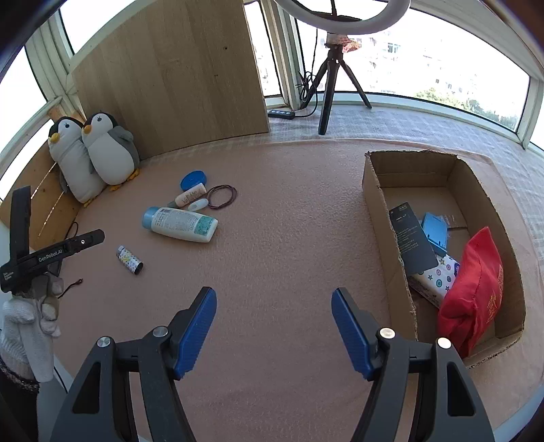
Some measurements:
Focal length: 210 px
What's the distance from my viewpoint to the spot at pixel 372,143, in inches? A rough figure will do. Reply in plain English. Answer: Roughly 13 inches from the viewpoint.
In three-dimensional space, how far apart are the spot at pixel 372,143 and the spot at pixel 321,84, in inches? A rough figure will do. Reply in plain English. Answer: The distance is about 10 inches.
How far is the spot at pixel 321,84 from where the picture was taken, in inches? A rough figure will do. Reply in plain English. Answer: The camera is 17 inches from the spot at pixel 321,84.
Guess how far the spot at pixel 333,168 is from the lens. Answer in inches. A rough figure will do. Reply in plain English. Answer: Somewhere near 12 inches.
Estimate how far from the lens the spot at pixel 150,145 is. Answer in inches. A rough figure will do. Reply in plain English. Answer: It's 18 inches away.
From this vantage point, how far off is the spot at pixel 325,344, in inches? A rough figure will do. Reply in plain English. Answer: 7 inches, roughly.
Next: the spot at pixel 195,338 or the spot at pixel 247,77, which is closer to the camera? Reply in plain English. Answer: I'd say the spot at pixel 195,338.
